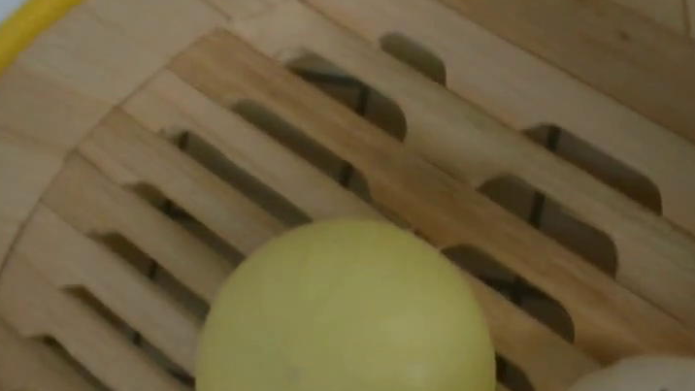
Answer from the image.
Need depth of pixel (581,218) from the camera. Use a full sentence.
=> Looking through the camera, pixel (581,218) is about 0.162 m away.
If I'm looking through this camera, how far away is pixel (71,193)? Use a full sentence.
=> In camera coordinates, pixel (71,193) has a depth of 0.207 m.
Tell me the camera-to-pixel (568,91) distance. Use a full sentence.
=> Pixel (568,91) appears at a camera distance of 0.166 m.
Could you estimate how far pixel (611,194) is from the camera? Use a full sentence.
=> Seen from the camera, pixel (611,194) lies at a depth of 0.160 m.
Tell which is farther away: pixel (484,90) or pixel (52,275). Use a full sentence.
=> Depth comparison of pixel (484,90) and pixel (52,275): the farther is pixel (52,275).
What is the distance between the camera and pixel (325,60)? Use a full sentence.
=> The distance from the camera to pixel (325,60) is 0.193 m.
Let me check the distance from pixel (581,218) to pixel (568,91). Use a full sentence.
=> The distance from pixel (581,218) to pixel (568,91) is 0.024 m.
